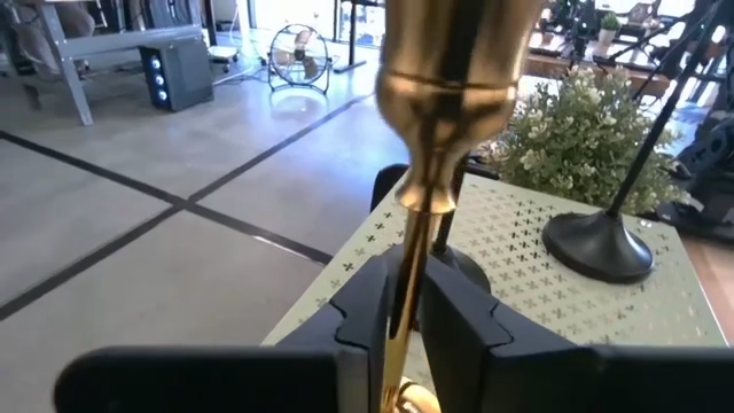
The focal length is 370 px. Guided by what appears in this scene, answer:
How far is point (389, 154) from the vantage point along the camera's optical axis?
2.616 m

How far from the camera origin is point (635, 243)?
249 millimetres

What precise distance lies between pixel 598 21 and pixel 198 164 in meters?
2.314

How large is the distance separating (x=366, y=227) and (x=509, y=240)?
10.4cm

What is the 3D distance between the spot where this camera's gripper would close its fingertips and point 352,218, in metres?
1.834

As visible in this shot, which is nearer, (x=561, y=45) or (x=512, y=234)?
(x=512, y=234)

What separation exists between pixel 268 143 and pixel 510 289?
8.477ft

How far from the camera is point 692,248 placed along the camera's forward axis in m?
0.525

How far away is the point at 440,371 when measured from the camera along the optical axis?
8.2cm

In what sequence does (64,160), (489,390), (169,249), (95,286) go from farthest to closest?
(64,160) → (169,249) → (95,286) → (489,390)

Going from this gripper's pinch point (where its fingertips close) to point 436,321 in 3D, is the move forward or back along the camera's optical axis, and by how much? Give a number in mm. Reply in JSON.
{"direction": "back", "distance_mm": 27}

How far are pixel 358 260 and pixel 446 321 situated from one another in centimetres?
16.4

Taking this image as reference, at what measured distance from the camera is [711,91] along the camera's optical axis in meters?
0.531

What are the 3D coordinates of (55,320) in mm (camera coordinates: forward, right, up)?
(1284, -1096, -384)

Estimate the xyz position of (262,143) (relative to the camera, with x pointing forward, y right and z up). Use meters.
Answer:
(2.622, -0.758, 0.471)

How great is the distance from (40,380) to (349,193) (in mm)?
1489

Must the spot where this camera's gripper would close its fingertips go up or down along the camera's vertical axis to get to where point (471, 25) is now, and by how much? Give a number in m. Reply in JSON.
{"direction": "up", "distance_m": 0.051}

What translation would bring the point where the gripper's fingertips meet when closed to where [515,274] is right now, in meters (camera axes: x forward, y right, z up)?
(0.129, 0.084, -0.022)

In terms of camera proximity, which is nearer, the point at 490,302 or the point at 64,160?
the point at 490,302

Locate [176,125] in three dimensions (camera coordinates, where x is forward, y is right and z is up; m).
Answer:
(2.777, -1.454, 0.640)

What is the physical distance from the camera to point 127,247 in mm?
1620

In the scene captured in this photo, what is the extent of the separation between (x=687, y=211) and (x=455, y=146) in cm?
66.8

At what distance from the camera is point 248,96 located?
343.8 cm

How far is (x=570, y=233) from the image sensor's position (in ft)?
0.843

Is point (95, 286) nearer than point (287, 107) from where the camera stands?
Yes

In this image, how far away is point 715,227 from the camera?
0.546 m

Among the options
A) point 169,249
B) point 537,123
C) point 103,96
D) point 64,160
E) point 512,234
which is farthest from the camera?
point 103,96
